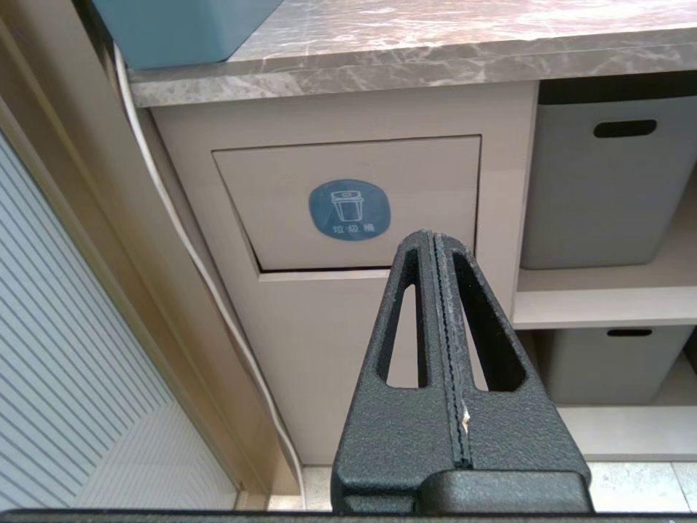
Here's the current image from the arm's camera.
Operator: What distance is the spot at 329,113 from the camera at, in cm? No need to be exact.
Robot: 50
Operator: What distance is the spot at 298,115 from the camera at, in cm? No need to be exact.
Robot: 50
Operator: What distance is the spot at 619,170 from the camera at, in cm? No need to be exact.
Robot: 63
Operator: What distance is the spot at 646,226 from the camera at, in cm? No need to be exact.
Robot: 69
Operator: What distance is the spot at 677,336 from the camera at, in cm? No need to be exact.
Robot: 81
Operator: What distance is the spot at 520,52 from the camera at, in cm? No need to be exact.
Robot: 41
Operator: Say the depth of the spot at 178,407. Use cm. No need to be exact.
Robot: 72
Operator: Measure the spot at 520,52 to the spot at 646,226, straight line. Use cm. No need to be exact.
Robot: 44
